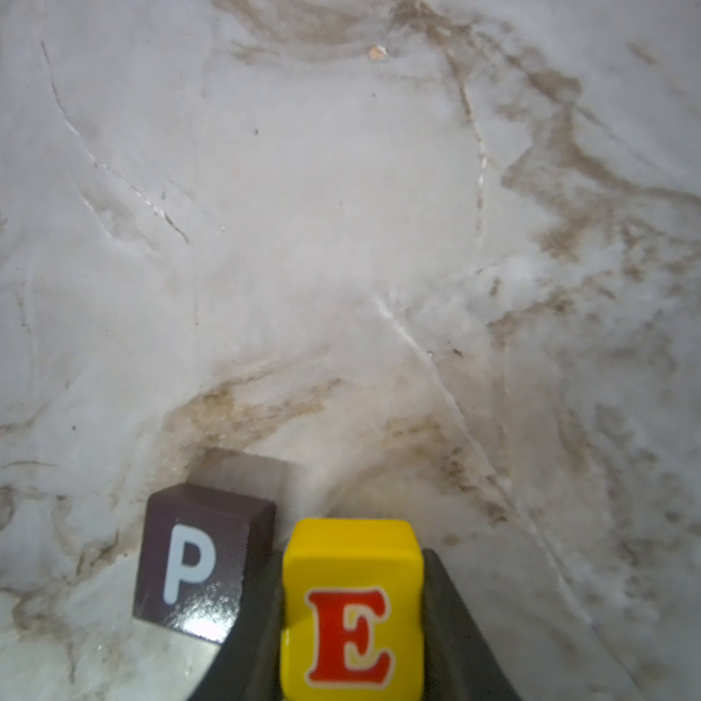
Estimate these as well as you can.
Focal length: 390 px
How far would the fingers have to move in a straight line to touch the block seen at (351, 636)?
18 mm
